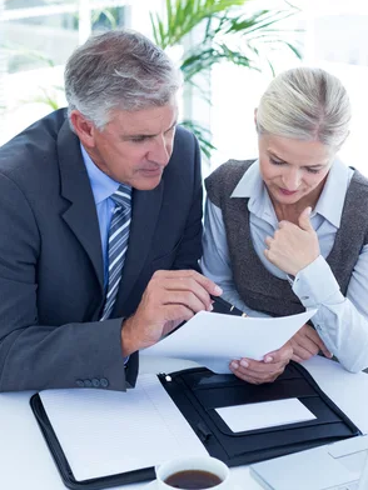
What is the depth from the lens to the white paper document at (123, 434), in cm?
146.5
